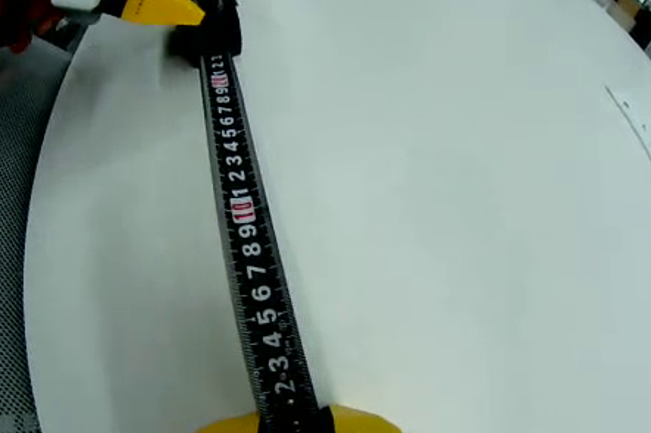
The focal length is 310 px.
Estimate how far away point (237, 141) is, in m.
0.156
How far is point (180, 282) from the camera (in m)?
0.149
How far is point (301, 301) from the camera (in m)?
0.143
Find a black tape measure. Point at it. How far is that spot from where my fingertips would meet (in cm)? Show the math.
Where the fingertips would meet: pixel (309, 406), depth ≈ 12.5 cm
Black tape measure: pixel (274, 353), depth ≈ 11.9 cm
Ahead = object depth - fingertip depth = 11.9 - 12.5 = -0.6 cm
Right of the fingertips ≈ -1.4 cm
Down from the fingertips ≈ -2.7 cm
Total distance = sqrt(ahead^2 + right^2 + down^2) = sqrt((-0.6)^2 + (-1.4)^2 + (-2.7)^2) = 3.1 cm
